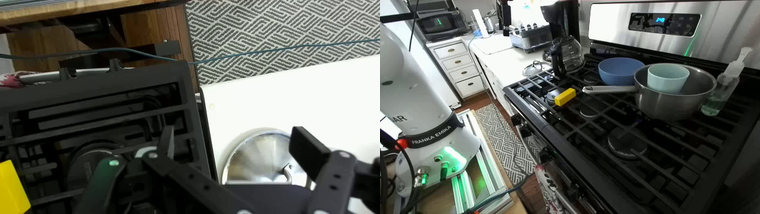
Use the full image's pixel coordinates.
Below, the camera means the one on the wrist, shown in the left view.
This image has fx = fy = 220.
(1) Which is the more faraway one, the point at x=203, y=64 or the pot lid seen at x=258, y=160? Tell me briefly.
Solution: The point at x=203, y=64 is deeper.
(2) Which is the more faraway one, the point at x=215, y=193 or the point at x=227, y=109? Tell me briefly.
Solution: The point at x=227, y=109 is deeper.
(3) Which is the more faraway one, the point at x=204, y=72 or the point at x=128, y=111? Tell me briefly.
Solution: The point at x=204, y=72 is deeper.
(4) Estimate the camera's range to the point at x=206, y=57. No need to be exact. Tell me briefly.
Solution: The depth is 138 centimeters.
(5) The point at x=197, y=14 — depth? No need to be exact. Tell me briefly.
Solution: It's 135 centimeters away.
